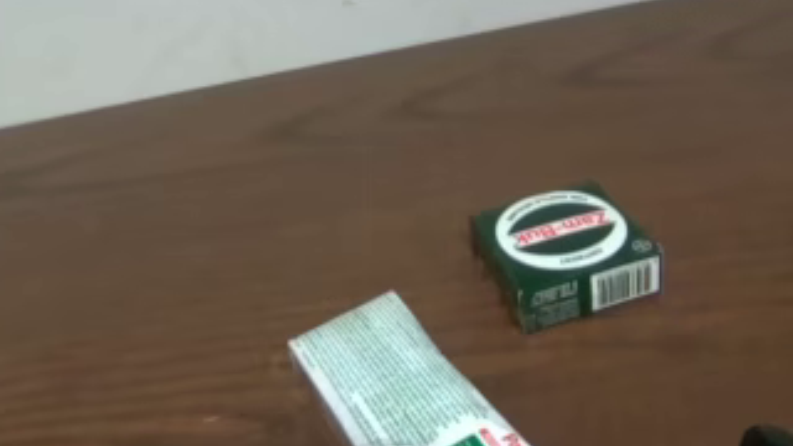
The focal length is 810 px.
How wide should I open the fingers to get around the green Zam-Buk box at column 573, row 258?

~6.5 centimeters

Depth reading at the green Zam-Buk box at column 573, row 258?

~33.5 centimeters

